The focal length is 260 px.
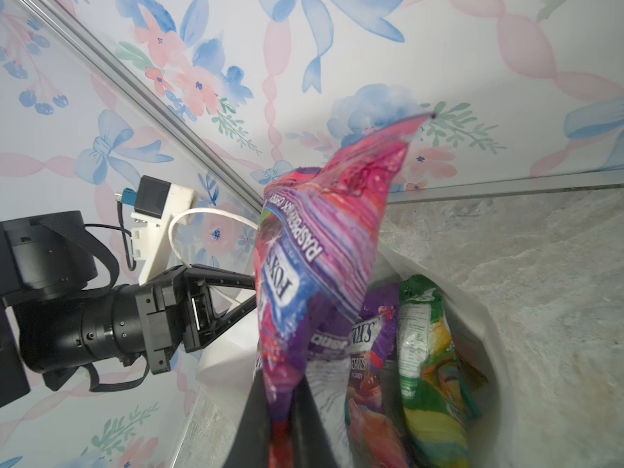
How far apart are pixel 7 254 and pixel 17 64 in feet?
1.392

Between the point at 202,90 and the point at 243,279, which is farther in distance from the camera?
the point at 202,90

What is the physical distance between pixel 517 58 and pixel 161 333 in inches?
17.74

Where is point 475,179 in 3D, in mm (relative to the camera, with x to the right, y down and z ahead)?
(275, -87, 484)

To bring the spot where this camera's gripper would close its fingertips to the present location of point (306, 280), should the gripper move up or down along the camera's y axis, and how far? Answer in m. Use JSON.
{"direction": "up", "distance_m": 0.038}

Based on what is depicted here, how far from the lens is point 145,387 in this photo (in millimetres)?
525

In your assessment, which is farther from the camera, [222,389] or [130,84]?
[130,84]

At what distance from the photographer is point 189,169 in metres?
0.615

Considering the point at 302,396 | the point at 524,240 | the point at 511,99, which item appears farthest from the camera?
the point at 524,240

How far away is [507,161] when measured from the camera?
43.9 centimetres

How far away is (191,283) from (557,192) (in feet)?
1.653

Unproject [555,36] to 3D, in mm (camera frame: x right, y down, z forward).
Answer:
(247, -190, 303)

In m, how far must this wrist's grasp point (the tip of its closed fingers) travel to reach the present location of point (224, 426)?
0.521

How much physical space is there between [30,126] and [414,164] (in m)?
0.657

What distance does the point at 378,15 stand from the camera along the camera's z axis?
32.1cm

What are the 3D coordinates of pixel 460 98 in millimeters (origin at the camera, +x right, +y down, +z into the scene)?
(196, -170, 378)

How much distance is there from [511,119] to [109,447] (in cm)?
85.5

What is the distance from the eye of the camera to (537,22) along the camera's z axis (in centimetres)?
29.6

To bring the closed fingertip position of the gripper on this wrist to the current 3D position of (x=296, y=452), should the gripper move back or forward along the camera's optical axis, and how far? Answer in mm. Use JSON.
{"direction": "back", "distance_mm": 35}

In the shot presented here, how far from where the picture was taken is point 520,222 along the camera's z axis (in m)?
0.411

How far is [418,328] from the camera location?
0.760 feet

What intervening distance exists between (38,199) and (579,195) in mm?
808

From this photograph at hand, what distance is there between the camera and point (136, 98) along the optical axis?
50.2 centimetres

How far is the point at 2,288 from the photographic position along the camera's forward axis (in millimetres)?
165

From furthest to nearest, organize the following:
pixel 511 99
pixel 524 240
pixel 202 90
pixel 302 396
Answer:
pixel 202 90, pixel 524 240, pixel 511 99, pixel 302 396

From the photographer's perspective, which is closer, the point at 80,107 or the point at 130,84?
the point at 80,107

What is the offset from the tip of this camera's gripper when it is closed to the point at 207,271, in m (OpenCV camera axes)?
(-0.086, -0.018, 0.142)
